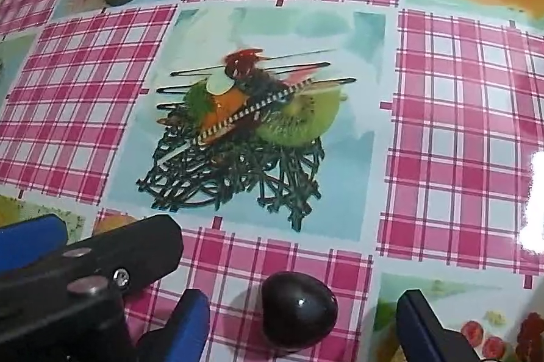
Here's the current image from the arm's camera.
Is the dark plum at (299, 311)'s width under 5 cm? yes
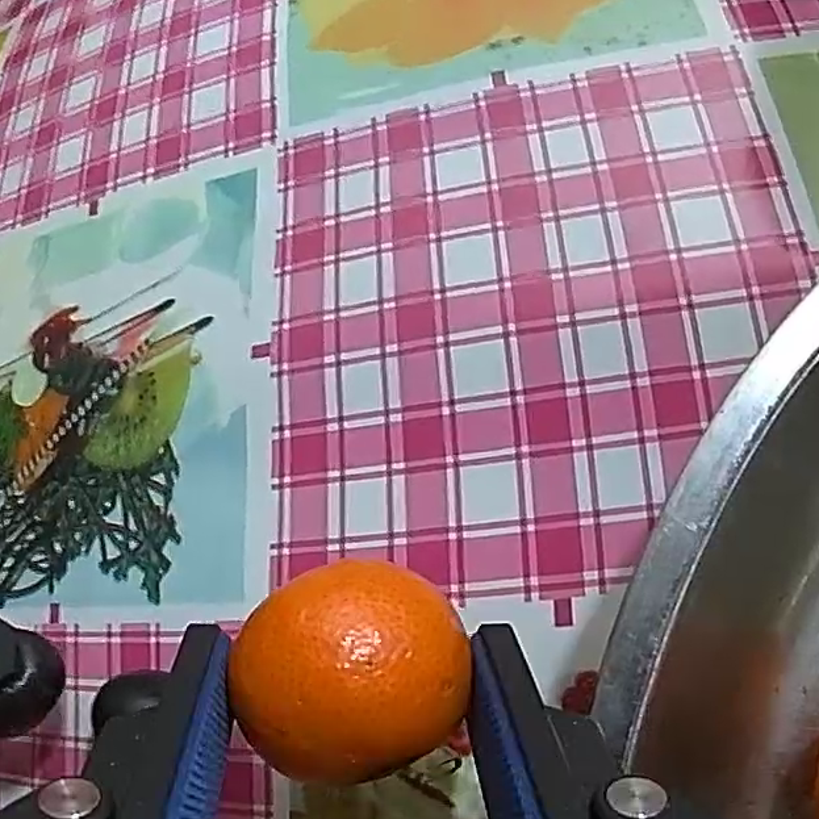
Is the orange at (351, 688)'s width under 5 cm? yes
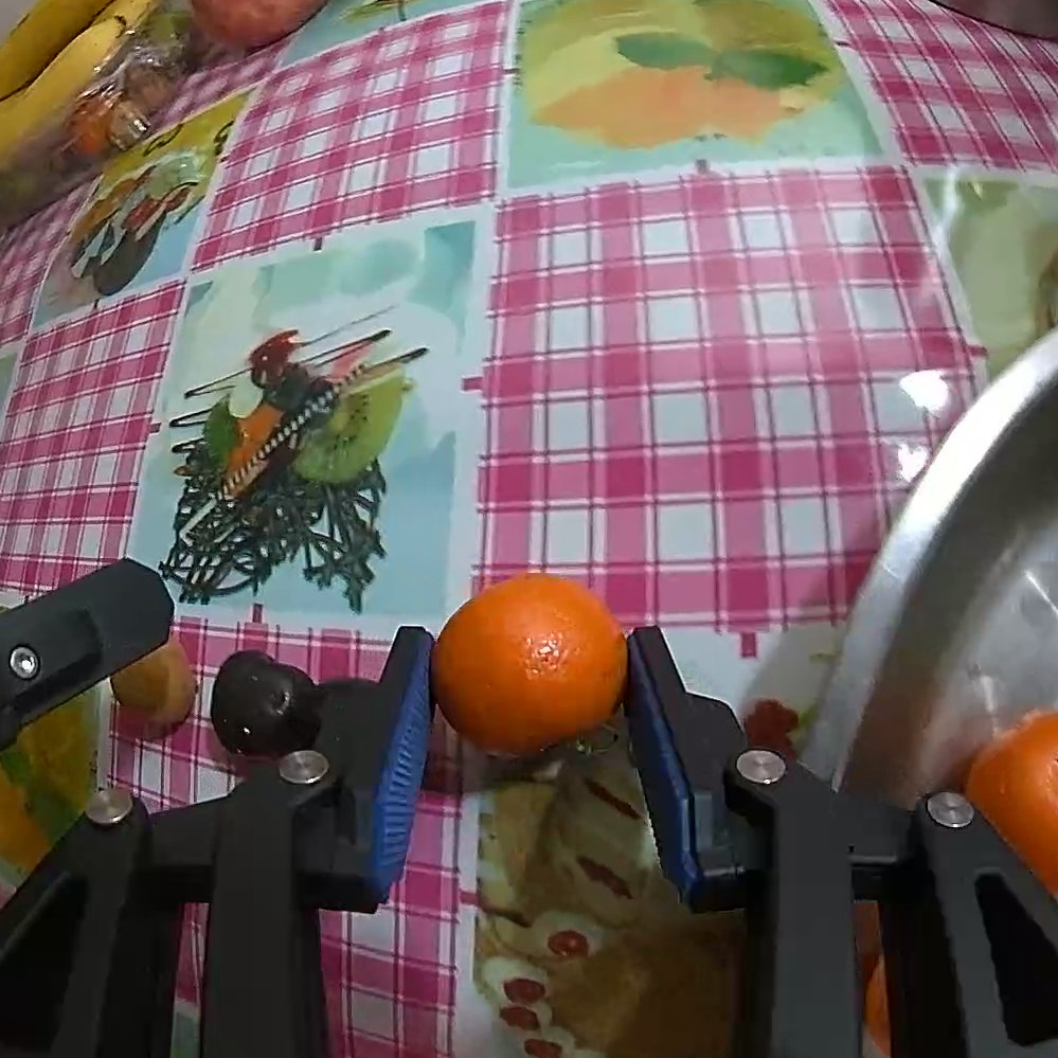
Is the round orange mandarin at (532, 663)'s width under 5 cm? yes
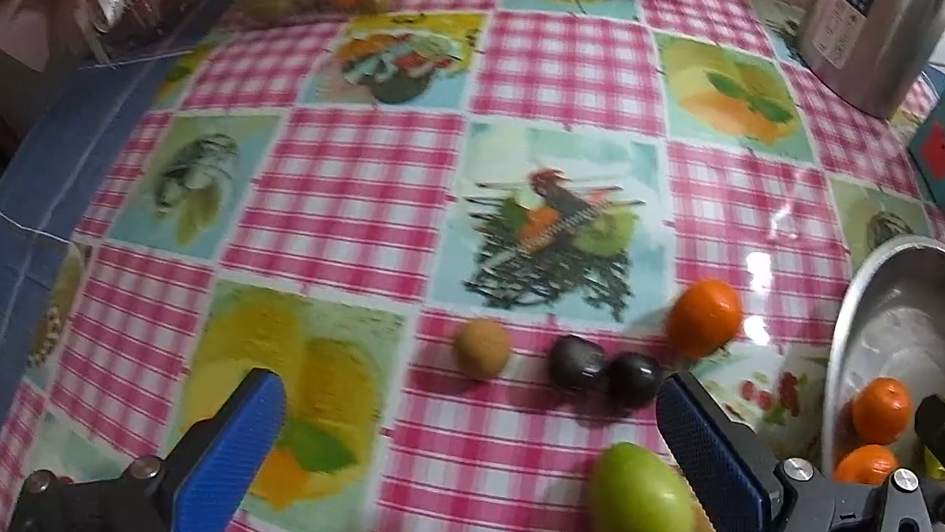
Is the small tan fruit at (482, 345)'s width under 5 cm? yes
